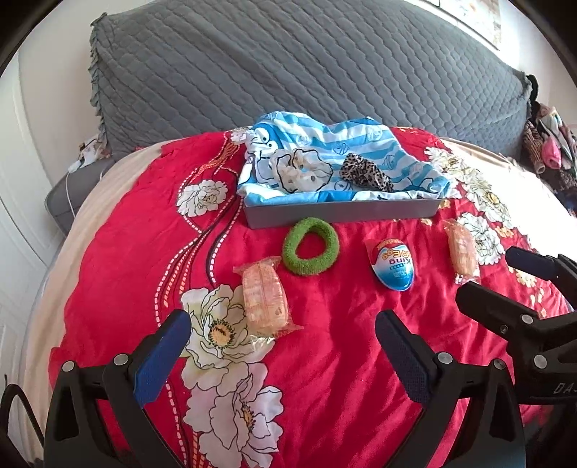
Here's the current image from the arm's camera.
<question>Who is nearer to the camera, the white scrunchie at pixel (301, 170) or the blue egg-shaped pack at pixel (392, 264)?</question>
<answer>blue egg-shaped pack</answer>
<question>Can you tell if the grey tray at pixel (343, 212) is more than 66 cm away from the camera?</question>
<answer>no</answer>
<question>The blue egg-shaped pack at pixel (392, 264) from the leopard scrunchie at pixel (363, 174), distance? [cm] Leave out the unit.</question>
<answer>17.3</answer>
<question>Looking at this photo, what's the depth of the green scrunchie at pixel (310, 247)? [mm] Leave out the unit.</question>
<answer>280</answer>
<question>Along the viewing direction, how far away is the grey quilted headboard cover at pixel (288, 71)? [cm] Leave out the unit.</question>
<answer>51.1</answer>
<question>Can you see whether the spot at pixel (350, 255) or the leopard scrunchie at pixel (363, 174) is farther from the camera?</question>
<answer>leopard scrunchie at pixel (363, 174)</answer>
